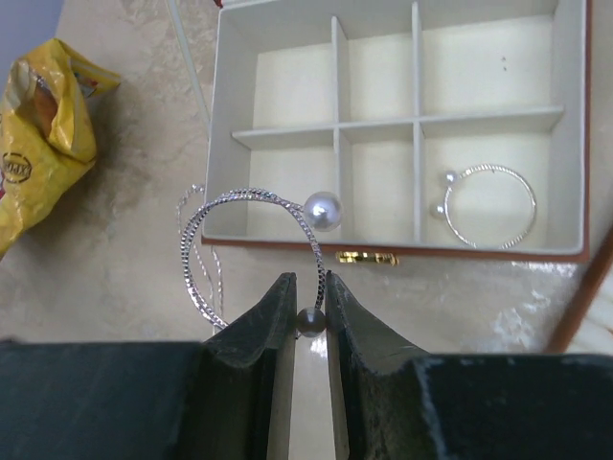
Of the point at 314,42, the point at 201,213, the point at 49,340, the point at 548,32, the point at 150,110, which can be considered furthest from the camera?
the point at 49,340

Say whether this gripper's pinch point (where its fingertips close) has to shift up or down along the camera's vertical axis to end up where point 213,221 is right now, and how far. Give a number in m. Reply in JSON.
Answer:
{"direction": "up", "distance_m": 0.028}

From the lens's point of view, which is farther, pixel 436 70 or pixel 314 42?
pixel 314 42

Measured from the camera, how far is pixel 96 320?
0.362 meters

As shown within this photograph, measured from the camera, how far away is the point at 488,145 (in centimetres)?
25.6

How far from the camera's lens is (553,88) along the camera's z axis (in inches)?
9.44

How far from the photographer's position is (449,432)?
29mm

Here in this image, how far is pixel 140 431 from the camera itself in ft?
0.096

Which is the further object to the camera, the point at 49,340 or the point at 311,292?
the point at 49,340

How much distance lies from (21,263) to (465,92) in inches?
18.20

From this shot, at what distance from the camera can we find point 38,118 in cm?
30.4

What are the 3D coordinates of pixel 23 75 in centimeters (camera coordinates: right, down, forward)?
(-22.4, -12.4, 28.7)

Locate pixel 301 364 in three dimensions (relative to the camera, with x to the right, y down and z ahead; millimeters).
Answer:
(-10, 100, 294)

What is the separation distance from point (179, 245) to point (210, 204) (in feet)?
0.636

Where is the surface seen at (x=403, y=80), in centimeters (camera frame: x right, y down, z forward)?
(6.6, -11.5, 27.7)

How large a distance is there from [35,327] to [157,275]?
165 mm

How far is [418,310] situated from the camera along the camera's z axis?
0.880 feet

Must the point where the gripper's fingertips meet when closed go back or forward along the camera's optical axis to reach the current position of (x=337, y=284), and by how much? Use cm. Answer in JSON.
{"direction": "back", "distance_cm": 2.2}

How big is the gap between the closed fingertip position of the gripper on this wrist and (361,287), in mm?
139

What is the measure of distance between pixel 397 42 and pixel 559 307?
0.218 m

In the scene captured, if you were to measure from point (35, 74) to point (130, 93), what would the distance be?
0.291 feet

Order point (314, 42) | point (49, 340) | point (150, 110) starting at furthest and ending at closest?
point (49, 340)
point (150, 110)
point (314, 42)

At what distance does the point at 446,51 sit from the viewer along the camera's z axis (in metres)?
0.270

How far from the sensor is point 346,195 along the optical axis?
271 millimetres

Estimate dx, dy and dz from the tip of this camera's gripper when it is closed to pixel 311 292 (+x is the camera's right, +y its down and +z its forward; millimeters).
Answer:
(0, 26, 145)

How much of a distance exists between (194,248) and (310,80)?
0.172 meters
